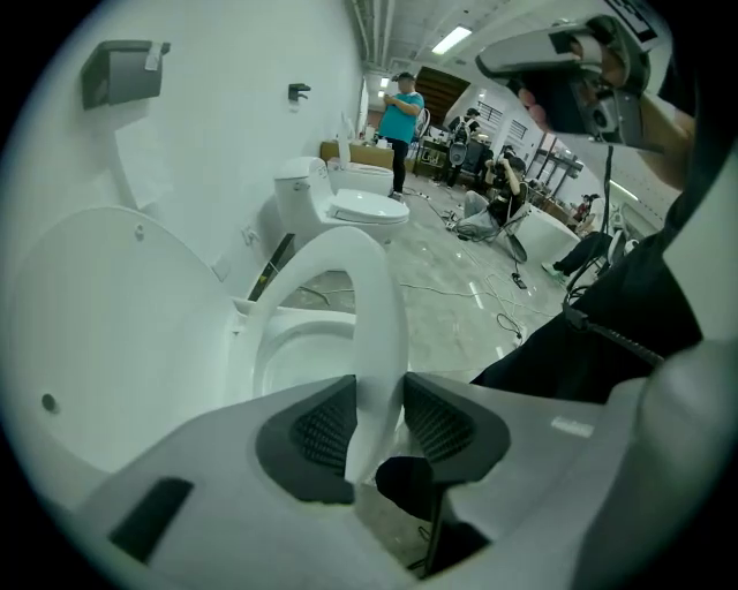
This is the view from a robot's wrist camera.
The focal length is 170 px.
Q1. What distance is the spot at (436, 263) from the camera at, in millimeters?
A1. about 1365 millimeters

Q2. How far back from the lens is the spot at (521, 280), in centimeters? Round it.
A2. about 142 centimeters

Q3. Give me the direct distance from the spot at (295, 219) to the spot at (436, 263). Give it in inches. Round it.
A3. about 42 inches

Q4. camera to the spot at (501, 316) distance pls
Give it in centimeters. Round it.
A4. about 110 centimeters

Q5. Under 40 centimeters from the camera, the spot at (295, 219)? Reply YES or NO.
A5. NO

